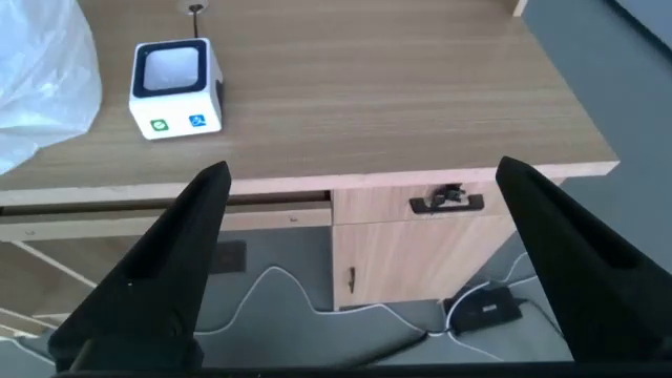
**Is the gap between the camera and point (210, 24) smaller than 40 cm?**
no

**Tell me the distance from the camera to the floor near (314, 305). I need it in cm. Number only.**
101.7

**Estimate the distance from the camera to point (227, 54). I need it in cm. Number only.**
53.9

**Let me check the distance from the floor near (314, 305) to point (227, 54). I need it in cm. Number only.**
74.4

